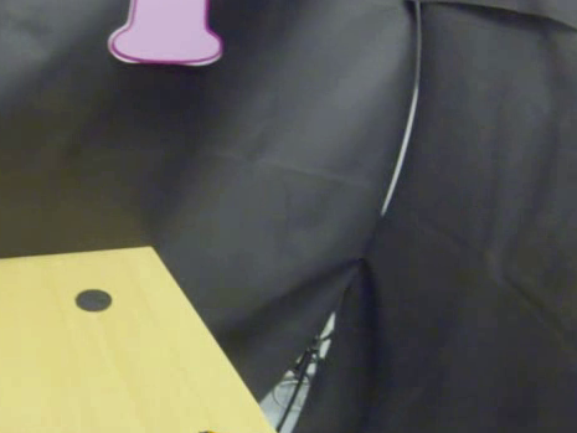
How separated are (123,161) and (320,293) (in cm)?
46.0

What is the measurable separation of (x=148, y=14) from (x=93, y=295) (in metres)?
0.46

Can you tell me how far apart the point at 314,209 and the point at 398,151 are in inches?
7.59

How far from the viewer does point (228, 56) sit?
539 mm

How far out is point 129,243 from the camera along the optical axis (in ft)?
2.16

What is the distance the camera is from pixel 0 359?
33.6cm

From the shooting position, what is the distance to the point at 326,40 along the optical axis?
589 mm

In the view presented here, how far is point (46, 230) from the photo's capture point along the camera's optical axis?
1.775 ft

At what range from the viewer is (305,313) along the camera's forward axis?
0.79m

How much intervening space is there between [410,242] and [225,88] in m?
0.39

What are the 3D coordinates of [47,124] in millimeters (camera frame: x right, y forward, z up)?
(-305, 448, 152)

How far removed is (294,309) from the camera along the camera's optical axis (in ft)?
2.55

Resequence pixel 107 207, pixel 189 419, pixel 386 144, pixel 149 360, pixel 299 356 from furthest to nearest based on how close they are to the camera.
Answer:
1. pixel 299 356
2. pixel 386 144
3. pixel 107 207
4. pixel 149 360
5. pixel 189 419

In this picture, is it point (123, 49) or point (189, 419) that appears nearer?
point (189, 419)

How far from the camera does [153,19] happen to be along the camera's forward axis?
0.45m

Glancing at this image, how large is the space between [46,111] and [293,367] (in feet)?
2.90

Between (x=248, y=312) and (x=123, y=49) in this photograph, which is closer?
(x=123, y=49)

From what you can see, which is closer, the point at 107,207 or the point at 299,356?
the point at 107,207

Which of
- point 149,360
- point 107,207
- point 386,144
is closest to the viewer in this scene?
point 149,360

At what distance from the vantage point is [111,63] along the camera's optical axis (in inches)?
17.91

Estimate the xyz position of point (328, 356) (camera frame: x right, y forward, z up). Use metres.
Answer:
(0.112, 0.860, -0.344)

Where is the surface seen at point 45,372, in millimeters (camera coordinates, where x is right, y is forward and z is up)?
(-258, 346, -200)

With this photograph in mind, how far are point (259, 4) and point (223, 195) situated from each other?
357 mm
